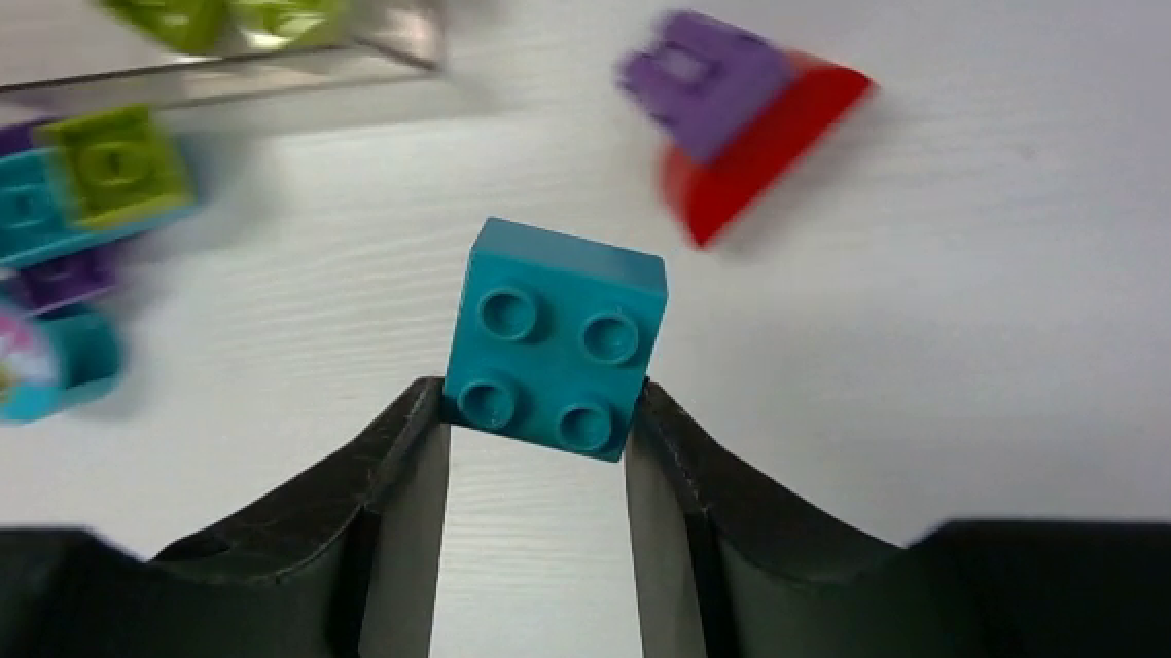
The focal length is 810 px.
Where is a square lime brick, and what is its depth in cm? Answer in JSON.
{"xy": [124, 173], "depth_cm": 24.8}
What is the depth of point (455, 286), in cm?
26.9
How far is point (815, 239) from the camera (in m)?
0.243
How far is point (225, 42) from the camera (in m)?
0.275
